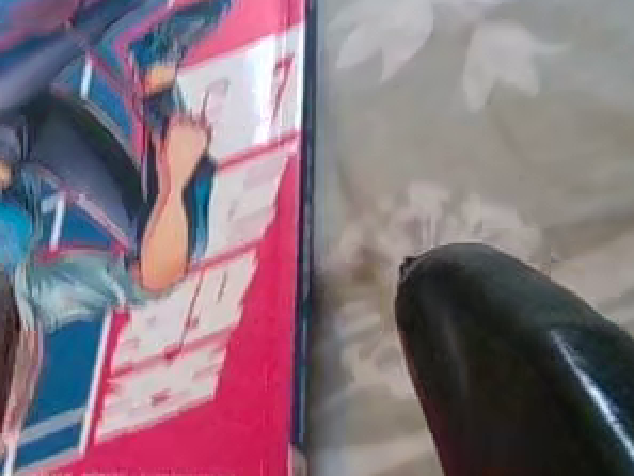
If I drew a straight line from pixel [355, 368] to pixel [624, 116], how long would it be? (Unit: cm) Answer: 10
Would you say pixel [276, 5] lies more than 60 centimeters from where the camera is? Reply YES or NO. Answer: NO
From where the camera is, is pixel [334, 432] the more distant one compared to pixel [624, 116]? Reply YES or NO. Answer: NO
Need the closer of pixel [558, 220] and pixel [374, 86] to the camera. Answer: pixel [558, 220]
